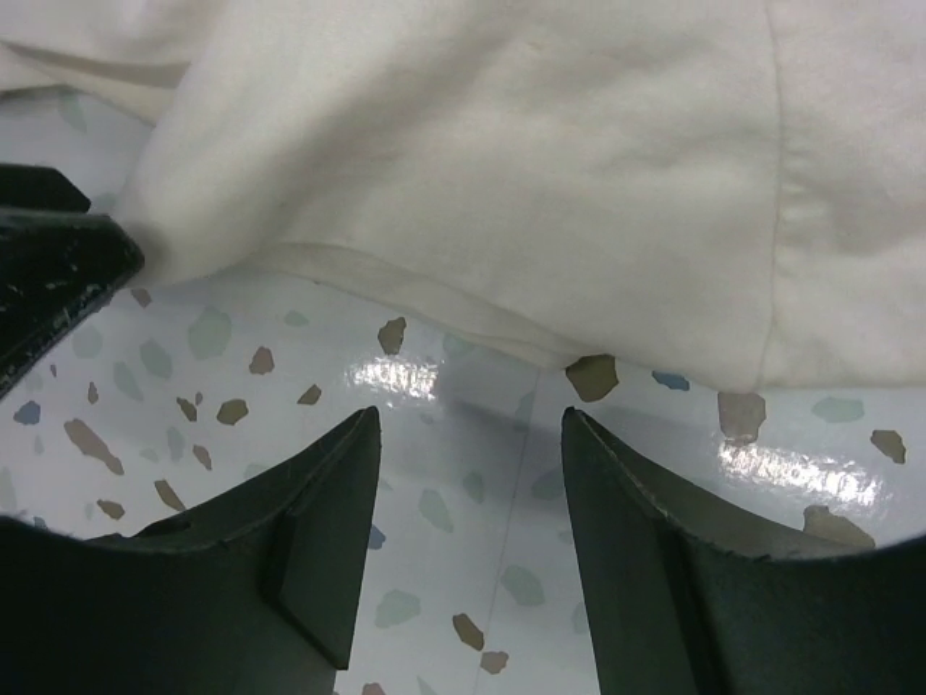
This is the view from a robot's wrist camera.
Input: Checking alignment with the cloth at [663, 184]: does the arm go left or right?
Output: With respect to the fingers, the cloth at [663, 184] is located on the right.
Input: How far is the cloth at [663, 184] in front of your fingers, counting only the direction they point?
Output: Measured along the approach axis, the fingertips are short of the cloth at [663, 184] by 0.8 in.
